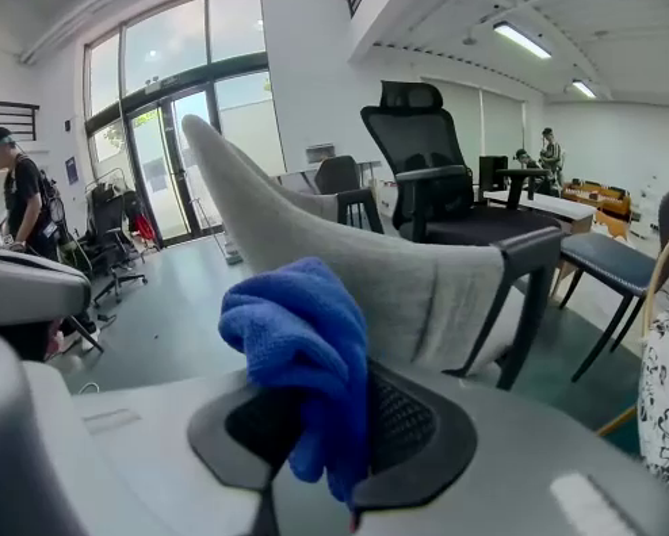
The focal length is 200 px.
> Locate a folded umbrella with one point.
I can't see the folded umbrella here.
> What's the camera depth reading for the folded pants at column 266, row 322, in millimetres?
The camera can't see the folded pants from here.
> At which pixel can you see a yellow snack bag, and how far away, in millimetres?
I don't see a yellow snack bag.
